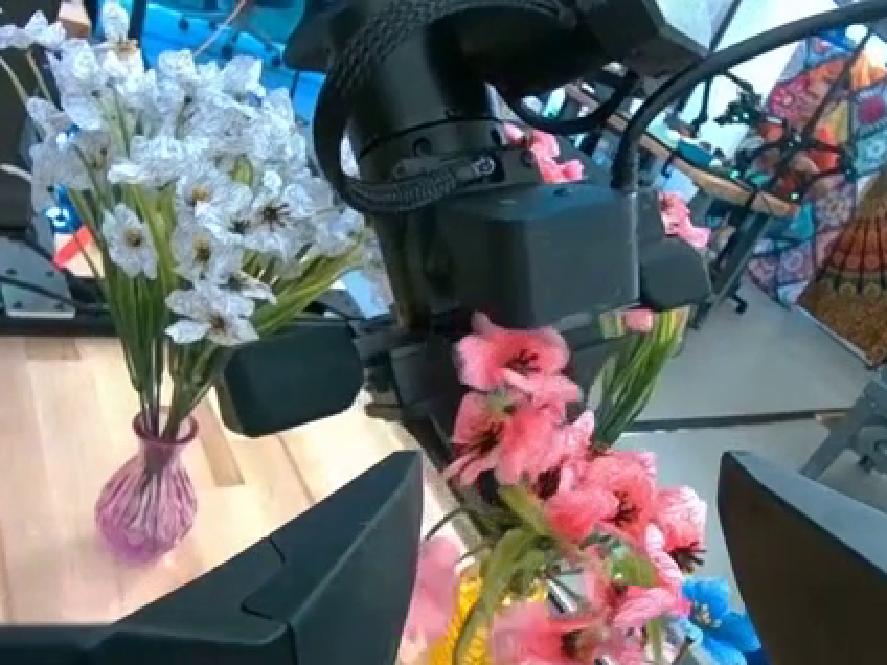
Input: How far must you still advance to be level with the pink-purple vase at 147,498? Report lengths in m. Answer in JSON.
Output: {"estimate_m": 0.285}
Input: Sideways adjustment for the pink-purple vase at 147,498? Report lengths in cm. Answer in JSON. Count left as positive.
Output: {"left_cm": 25.6}
